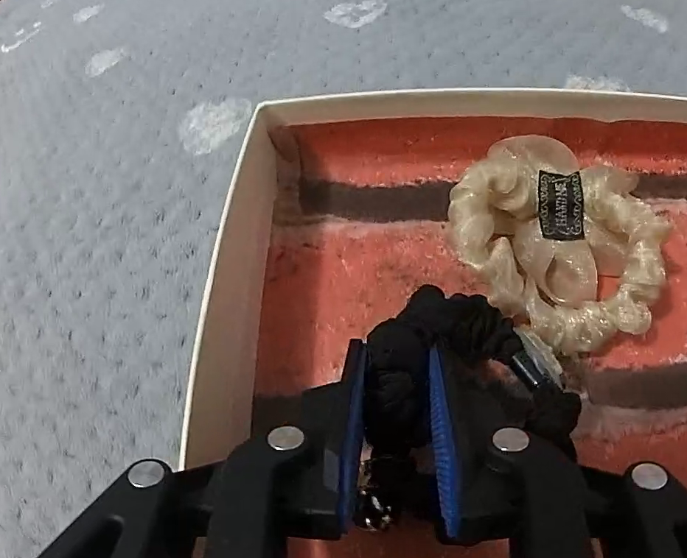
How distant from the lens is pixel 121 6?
34.0 centimetres

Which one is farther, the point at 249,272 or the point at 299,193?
the point at 299,193

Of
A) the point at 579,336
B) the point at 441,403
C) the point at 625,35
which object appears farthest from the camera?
the point at 625,35

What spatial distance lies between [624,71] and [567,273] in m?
0.157

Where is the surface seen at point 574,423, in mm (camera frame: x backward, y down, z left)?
(-98, 37, -56)

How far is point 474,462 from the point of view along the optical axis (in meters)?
0.073

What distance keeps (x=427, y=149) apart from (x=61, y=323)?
0.163m

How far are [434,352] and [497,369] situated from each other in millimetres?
20

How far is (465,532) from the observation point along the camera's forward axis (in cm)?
6.3

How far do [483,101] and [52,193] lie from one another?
8.43 inches

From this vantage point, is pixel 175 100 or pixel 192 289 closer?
pixel 192 289

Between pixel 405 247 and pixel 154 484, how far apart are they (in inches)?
4.38

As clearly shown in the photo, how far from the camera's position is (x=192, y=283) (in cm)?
16.3

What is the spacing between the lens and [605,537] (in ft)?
0.202

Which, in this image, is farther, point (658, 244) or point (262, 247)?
point (262, 247)

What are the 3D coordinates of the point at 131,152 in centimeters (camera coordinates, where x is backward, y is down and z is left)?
(-21.0, -6.2, 11.0)

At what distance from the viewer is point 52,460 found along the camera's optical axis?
0.132m

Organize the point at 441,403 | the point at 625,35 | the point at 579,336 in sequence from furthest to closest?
the point at 625,35
the point at 579,336
the point at 441,403

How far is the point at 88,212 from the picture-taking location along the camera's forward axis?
0.192m

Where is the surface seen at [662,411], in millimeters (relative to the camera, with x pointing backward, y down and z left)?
(-111, 43, -95)

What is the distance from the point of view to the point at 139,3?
13.14 inches

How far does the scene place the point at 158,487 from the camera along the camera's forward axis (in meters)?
0.068

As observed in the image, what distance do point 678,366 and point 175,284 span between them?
17.8cm
